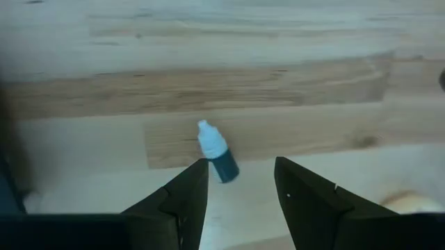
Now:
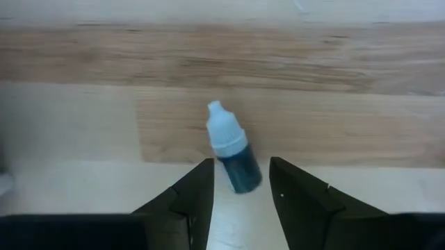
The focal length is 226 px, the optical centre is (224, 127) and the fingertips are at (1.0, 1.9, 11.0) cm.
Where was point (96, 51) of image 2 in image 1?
[111, 91]
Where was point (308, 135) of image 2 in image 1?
[268, 136]
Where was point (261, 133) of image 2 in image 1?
[237, 139]
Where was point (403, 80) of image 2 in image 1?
[324, 95]
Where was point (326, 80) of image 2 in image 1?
[275, 99]
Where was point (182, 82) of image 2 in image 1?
[179, 108]
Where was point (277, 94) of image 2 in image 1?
[245, 111]
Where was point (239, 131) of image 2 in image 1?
[221, 139]
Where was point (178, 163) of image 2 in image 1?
[176, 167]
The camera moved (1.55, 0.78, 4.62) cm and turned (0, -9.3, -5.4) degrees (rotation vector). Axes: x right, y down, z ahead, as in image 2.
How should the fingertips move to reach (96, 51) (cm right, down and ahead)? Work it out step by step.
Match in image 1: (111, 91)
Lens distortion: small
Without the rotation = (111, 91) rotated by (0, 9.3, 5.4) degrees = (157, 85)
Parallax in x = 157 - 96 = 61 px
Pixels from centre = 157 - 224 = -67 px
Depth = (focal length * move right - pixels from centre * move ahead) / parallax = (226 * 1.55 - (-67) * 4.62) / 61 = (350.3 - (-309.54)) / 61 = 659.84 / 61 = 10.8 cm
Right of the camera = (x - centre x) * depth / focal length = (96 - 224) * 10.8 / 226 = -6.1 cm
Down from the camera = (y - centre y) * depth / focal length = (51 - 127) * 10.8 / 226 = -3.6 cm
From the fingertips = (right, down, depth) - fingertips = (-6.1, -3.6, 10.8) - (1.0, 1.9, 11.0) = (-7.1, -5.5, -0.2) cm
If I closed now, would that point be between the fingertips? no
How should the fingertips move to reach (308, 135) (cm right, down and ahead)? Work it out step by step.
Match in image 1: (268, 136)
Lens distortion: small
Without the rotation = (268, 136) rotated by (0, 9.3, 5.4) degrees = (307, 142)
Parallax in y = 142 - 135 = 7 px, too small to triangulate
Depth by eye ~ 12.6 cm
Right of the camera = (x - centre x) * depth / focal length = (308 - 224) * 12.6 / 226 = 4.7 cm
Down from the camera = (y - centre y) * depth / focal length = (135 - 127) * 12.6 / 226 = 0.4 cm
From the fingertips = (right, down, depth) - fingertips = (4.7, 0.4, 12.6) - (1.0, 1.9, 11.0) = (3.7, -1.5, 1.6) cm
If I closed now, would that point be between the fingertips? no
